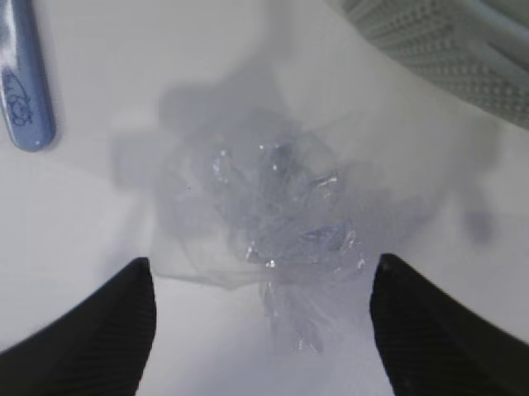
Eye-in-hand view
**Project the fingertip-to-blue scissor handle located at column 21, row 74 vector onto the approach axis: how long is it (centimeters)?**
5.3cm

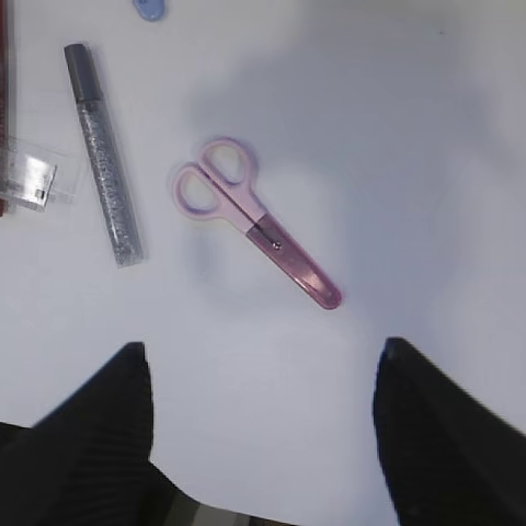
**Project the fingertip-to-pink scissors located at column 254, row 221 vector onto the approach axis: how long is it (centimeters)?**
19.3cm

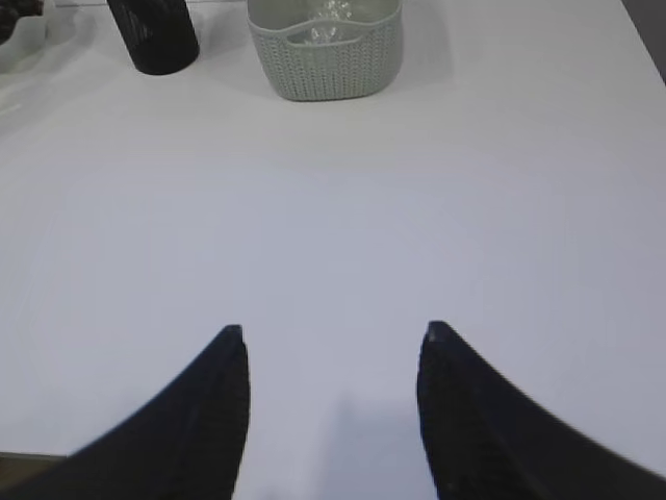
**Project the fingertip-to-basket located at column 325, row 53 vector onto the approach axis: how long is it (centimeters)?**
40.7cm

